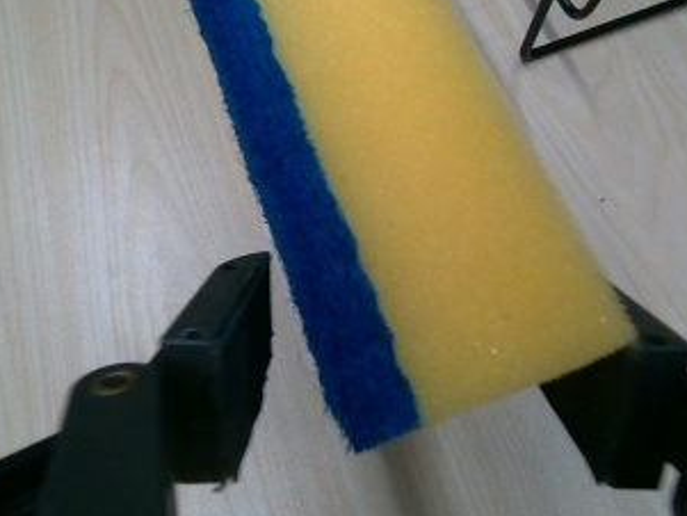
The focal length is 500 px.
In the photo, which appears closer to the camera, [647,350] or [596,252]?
[647,350]

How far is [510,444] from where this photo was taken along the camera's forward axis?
15.2 cm

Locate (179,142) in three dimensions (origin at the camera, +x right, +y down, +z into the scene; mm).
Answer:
(-62, -44, 189)

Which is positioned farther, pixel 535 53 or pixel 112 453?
pixel 535 53

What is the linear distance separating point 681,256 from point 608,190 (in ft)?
0.107

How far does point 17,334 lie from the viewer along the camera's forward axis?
169 mm

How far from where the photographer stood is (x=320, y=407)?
158mm

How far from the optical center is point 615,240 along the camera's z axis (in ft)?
0.556

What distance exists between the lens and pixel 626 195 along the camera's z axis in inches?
6.87

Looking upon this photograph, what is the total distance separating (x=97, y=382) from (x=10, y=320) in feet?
0.431

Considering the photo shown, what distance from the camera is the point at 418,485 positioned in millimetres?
150

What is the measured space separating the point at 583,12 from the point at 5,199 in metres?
0.235

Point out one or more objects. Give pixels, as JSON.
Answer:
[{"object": "sponge", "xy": [439, 195]}]

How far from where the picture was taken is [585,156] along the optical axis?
18.0cm

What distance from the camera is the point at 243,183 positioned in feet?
0.599

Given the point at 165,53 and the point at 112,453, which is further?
the point at 165,53

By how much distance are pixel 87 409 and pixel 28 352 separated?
0.129 meters

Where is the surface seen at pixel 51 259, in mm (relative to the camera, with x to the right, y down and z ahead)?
(-104, 0, 177)
